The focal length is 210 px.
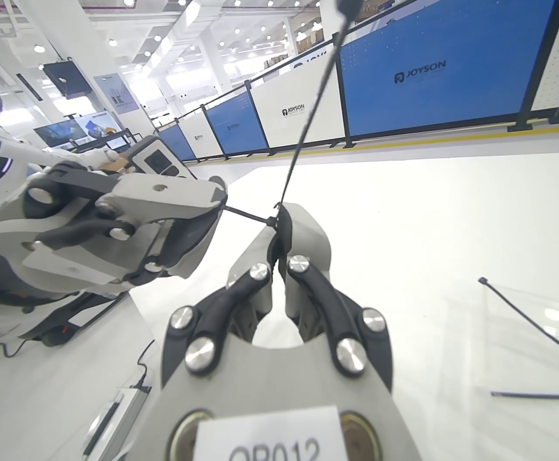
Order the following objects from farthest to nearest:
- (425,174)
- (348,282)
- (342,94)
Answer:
1. (342,94)
2. (425,174)
3. (348,282)

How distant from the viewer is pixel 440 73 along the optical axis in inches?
65.14

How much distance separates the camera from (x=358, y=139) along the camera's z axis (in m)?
2.355

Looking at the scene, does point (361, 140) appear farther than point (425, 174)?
Yes

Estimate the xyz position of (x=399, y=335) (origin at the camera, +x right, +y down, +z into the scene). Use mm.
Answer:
(112, 110, 187)

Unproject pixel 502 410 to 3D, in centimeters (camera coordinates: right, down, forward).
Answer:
(15.0, 13.0, 13.1)

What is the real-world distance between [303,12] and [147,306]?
8.325 meters

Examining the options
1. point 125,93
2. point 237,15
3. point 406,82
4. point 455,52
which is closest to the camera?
point 455,52

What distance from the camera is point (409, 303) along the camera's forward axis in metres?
0.209

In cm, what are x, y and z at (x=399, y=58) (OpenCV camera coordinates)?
(104.0, -143.3, 173.9)

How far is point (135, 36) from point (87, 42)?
170.5 centimetres

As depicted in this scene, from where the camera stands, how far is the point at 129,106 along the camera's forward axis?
4.465 metres

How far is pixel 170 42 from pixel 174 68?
58.6 cm

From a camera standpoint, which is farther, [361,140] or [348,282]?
[361,140]

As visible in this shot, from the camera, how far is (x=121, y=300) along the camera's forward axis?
1.483 m

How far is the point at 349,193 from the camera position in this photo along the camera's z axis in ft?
1.398

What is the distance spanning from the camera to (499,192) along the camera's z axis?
0.973 feet

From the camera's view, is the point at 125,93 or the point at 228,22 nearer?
the point at 125,93

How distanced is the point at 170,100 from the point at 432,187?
6729 mm

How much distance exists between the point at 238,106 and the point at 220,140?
0.878 metres

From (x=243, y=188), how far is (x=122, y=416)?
1096 mm

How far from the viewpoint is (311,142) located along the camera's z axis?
107.37 inches

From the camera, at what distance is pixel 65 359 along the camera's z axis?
118.7 centimetres
